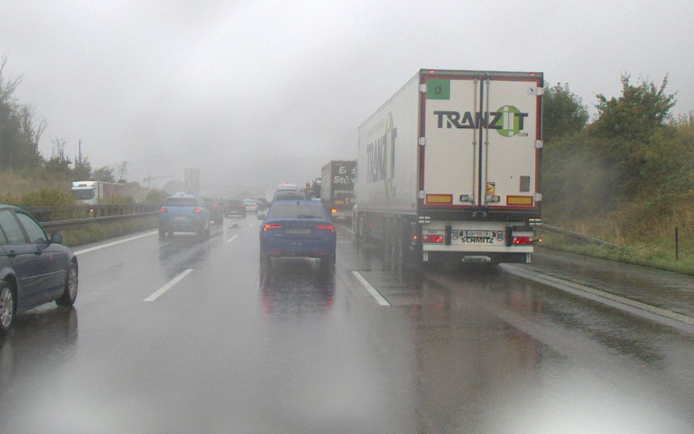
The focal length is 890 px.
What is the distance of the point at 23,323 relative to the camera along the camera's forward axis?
8.74 m

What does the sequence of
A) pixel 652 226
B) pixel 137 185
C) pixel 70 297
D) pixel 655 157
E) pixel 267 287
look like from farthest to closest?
pixel 137 185 > pixel 655 157 > pixel 652 226 > pixel 267 287 > pixel 70 297

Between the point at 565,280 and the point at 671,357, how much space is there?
30.6 feet

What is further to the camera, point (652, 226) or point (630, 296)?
point (652, 226)

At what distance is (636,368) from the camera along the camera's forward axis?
830cm

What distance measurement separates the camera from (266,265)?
19.4 metres

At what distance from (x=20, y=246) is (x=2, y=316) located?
69cm

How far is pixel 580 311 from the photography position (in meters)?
18.1

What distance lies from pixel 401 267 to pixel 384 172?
1.89 m

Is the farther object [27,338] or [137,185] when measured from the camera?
[137,185]

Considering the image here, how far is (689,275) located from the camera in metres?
20.1

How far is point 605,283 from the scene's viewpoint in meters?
18.0

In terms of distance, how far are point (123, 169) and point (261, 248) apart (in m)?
57.4

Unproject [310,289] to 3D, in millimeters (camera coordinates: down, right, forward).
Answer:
(1505, -799, 19296)

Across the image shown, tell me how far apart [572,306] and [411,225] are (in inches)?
141

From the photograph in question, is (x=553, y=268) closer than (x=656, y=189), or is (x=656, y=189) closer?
(x=553, y=268)

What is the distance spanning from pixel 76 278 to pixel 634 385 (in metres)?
7.89

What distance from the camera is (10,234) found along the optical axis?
8832mm

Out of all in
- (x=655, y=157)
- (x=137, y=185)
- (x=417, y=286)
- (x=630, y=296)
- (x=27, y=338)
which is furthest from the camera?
(x=137, y=185)

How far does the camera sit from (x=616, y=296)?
1463 cm

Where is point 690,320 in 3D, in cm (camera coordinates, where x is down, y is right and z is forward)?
(128, 448, 1177)

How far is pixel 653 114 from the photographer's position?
37.3 m

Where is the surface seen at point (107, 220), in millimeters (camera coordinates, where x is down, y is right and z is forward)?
(146, -9209, 33783)
